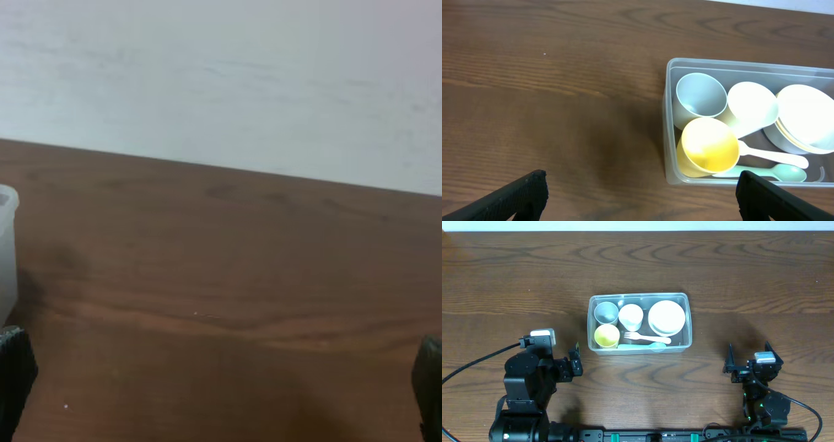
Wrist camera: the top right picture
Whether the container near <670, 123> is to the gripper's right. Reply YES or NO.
YES.

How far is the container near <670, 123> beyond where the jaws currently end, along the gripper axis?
5.9 in.

